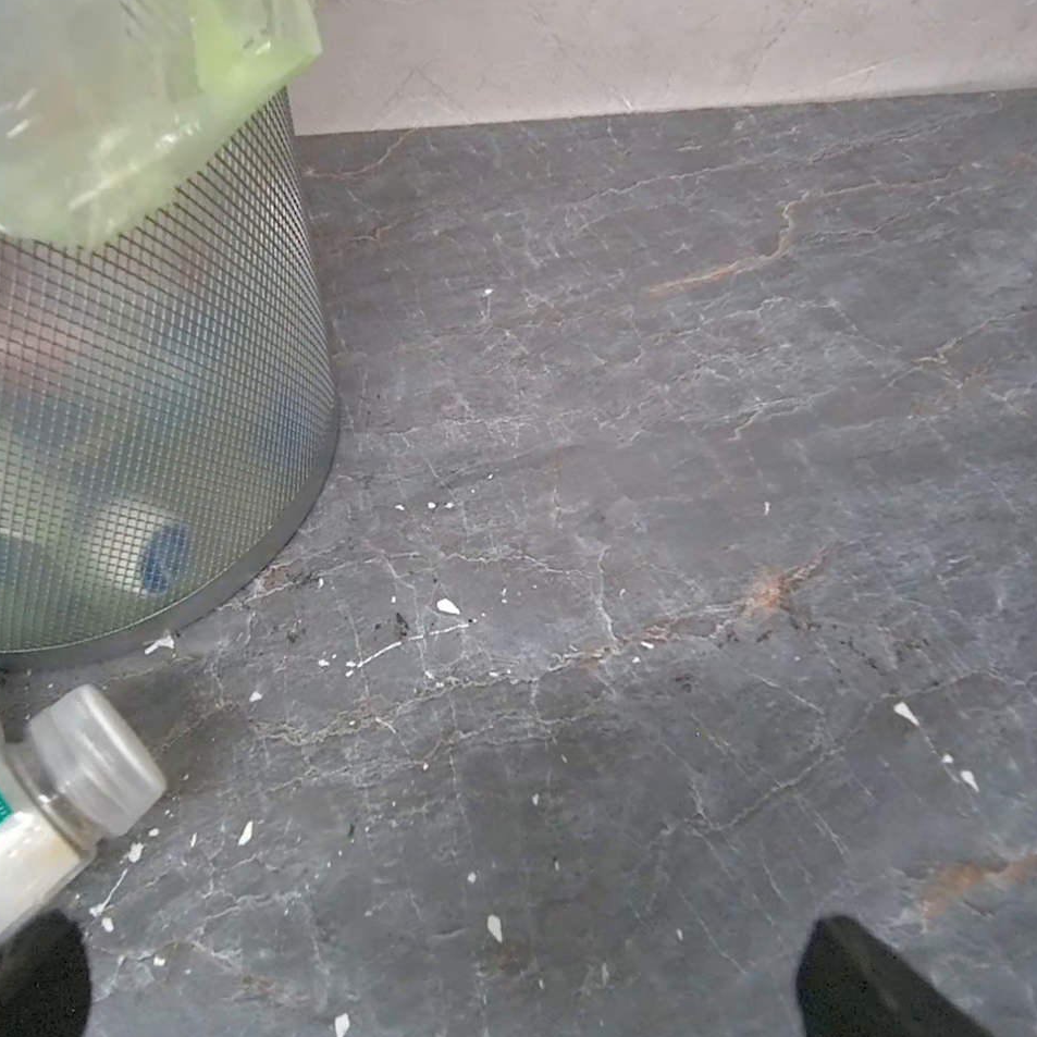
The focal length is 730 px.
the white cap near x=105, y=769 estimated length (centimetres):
4
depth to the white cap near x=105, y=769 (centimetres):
21
